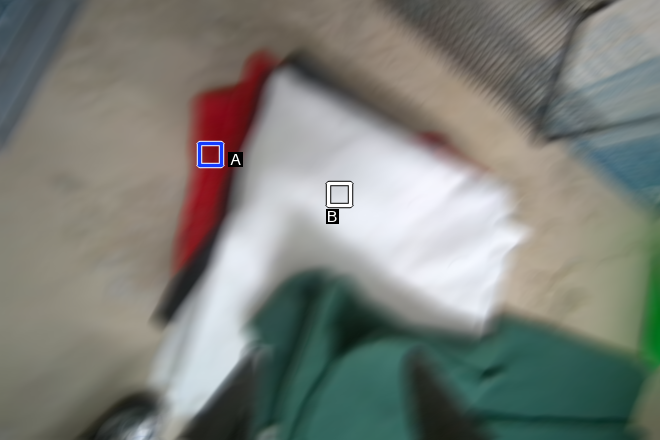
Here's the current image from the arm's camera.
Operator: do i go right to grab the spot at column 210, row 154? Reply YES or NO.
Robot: NO.
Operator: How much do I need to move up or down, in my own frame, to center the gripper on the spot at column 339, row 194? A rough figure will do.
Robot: Up: 1 in.
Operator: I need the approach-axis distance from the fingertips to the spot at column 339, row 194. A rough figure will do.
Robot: Roughly 4 in.
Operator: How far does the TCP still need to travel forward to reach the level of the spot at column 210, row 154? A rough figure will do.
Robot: Roughly 5 in.
